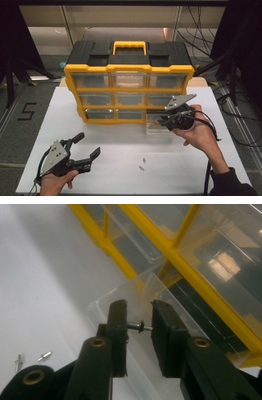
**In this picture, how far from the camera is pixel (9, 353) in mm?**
219 mm

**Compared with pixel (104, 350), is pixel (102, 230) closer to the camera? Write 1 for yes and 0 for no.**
0

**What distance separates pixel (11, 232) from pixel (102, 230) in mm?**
159 mm

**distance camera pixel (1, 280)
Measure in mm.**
257 mm

